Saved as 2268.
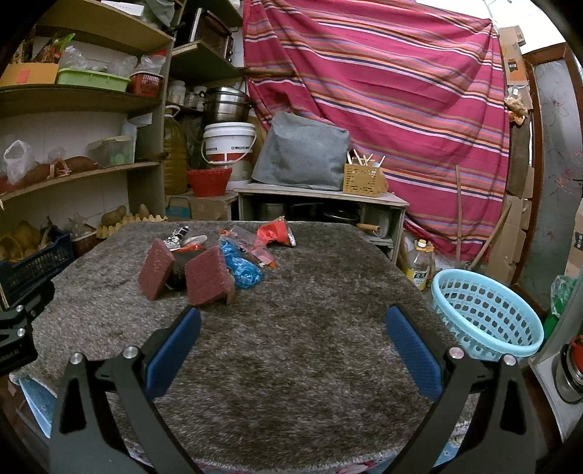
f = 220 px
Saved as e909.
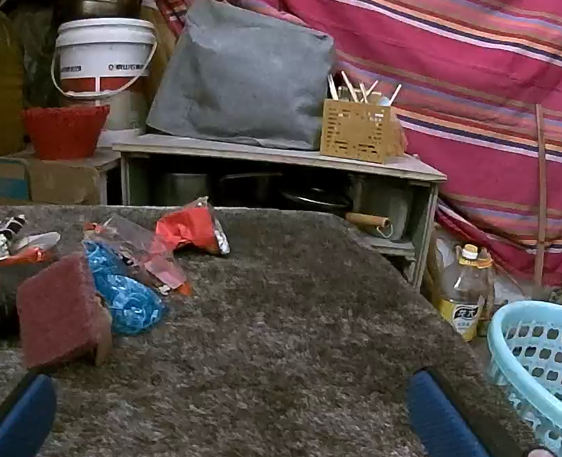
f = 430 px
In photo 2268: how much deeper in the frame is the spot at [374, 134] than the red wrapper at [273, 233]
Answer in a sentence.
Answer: The additional distance from the camera to the spot at [374, 134], beyond the red wrapper at [273, 233], is 26.0 inches.
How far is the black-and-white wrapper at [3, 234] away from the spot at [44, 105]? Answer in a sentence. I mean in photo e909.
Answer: Taking depth into account, the black-and-white wrapper at [3, 234] and the spot at [44, 105] are 37.4 inches apart.
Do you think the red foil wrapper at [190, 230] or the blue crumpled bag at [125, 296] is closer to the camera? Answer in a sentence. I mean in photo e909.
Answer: The nearer to the camera, of the red foil wrapper at [190, 230] and the blue crumpled bag at [125, 296], is the blue crumpled bag.
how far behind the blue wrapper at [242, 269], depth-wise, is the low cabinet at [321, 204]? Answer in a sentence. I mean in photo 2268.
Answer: How much farther the low cabinet at [321, 204] is than the blue wrapper at [242, 269] from the camera: 29.9 inches.
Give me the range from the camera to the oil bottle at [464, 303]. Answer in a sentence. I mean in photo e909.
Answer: The oil bottle at [464, 303] is at a depth of 46.9 inches.
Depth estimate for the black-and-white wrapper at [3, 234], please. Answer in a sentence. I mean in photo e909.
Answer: Seen from the camera, the black-and-white wrapper at [3, 234] lies at a depth of 14.4 inches.
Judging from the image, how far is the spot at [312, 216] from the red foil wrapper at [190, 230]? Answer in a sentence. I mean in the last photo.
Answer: A straight line from the spot at [312, 216] to the red foil wrapper at [190, 230] would be 9.2 inches long.
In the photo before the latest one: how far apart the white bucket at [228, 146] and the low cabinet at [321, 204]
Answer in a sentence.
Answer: Going straight from the white bucket at [228, 146] to the low cabinet at [321, 204] covers 22.9 inches.
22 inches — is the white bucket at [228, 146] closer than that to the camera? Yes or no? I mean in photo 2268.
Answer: No
